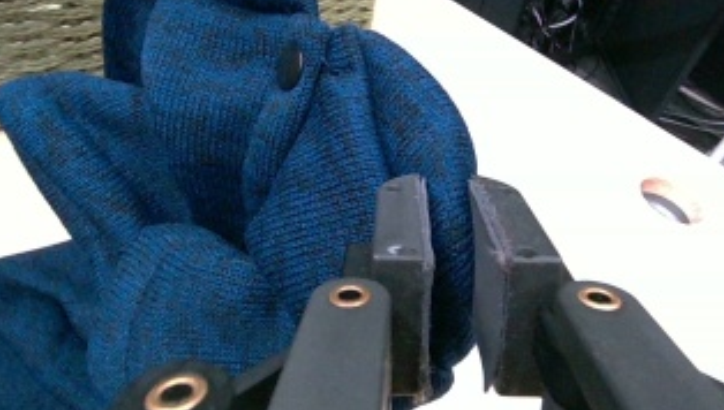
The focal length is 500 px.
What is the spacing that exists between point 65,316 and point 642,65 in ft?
5.76

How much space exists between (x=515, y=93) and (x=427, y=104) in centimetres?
34.6

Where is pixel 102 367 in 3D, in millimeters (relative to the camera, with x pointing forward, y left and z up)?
(115, 57, -35)

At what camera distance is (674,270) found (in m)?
0.31

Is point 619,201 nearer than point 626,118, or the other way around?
point 619,201

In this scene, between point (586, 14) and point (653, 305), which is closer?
point (653, 305)

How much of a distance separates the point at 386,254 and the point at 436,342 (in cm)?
3.2

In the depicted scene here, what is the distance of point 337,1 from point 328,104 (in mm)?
342

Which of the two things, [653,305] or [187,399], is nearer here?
[187,399]

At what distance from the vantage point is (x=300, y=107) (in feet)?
0.37

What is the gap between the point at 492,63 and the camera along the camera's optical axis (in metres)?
0.45

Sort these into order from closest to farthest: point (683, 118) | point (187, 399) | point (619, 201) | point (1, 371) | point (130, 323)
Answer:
point (187, 399) → point (130, 323) → point (1, 371) → point (619, 201) → point (683, 118)

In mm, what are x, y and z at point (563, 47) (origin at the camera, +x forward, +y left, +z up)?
(1774, -745, 582)

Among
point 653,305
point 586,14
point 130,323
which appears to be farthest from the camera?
point 586,14

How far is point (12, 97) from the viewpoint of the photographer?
0.392 feet

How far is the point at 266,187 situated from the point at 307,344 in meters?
0.06

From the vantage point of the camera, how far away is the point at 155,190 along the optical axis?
134 mm

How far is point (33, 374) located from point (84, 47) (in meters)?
0.20

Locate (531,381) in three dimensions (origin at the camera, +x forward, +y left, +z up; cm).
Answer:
(7.5, -2.6, -2.7)

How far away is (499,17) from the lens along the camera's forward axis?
1.42m

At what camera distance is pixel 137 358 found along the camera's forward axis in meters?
0.11

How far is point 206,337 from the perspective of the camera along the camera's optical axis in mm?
105

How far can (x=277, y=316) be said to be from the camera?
10.8 centimetres
